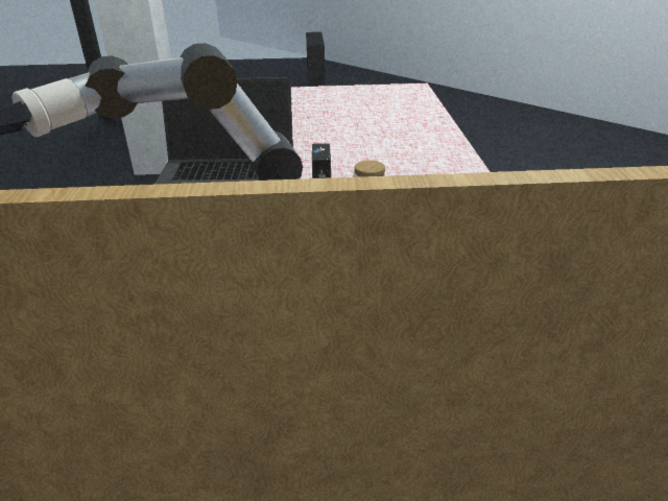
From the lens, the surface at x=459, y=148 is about 5.2ft away.
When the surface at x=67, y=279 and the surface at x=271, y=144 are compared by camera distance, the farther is the surface at x=271, y=144.
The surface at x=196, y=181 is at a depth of 4.6ft.
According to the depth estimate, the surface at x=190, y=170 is 4.7ft from the camera.
